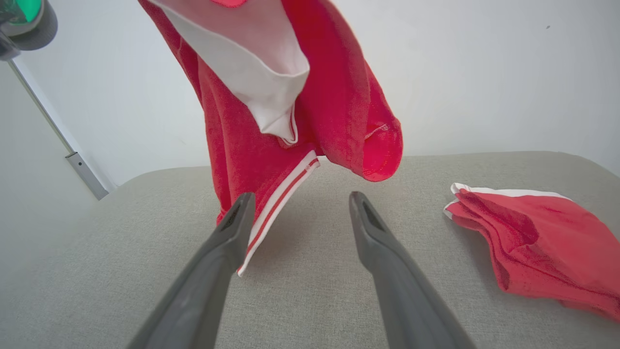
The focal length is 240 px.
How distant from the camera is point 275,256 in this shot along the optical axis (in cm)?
29.6

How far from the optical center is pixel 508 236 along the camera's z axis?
0.210 meters

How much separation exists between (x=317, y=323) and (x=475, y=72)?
56.6 cm

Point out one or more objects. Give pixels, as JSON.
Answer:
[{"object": "garment", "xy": [334, 97]}, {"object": "hanging hem", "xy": [276, 203]}]

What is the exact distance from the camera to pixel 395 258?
7.3 cm

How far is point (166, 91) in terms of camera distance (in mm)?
683

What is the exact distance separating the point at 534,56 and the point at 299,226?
1.892ft

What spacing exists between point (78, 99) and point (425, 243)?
1.106 m

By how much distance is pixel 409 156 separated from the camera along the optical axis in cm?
46.5

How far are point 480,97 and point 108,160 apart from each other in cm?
123.4

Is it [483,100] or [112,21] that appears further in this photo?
[112,21]

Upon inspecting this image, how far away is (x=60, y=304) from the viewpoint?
302 millimetres

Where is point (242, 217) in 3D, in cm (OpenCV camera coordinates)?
(-2.5, 1.7, 8.9)

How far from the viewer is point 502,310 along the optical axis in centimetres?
21.0

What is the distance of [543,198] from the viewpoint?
275 millimetres

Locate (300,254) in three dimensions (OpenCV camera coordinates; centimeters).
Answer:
(-1.1, 10.1, 29.3)

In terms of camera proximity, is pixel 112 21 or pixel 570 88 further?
pixel 112 21
